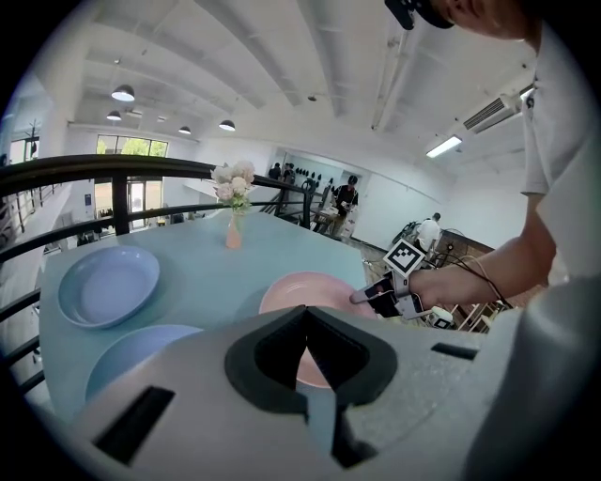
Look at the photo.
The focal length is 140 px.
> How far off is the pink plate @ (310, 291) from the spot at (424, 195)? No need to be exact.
The Euclidean distance from the spot at (424, 195) to the pink plate @ (310, 291) measures 490 centimeters.
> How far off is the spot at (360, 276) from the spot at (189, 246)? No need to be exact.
The Euclidean distance from the spot at (189, 246) to the spot at (360, 276) measures 66 centimeters.
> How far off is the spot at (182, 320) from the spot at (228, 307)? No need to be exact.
The Euclidean distance from the spot at (228, 307) to the spot at (182, 320) measures 10 centimeters.
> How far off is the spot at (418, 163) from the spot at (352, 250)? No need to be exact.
The Euclidean distance from the spot at (352, 250) to the spot at (418, 163) measures 441 centimeters.
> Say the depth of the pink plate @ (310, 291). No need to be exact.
The pink plate @ (310, 291) lies at roughly 34 centimeters from the camera.
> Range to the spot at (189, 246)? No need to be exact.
The camera sees the spot at (189, 246) at a depth of 39 centimeters.
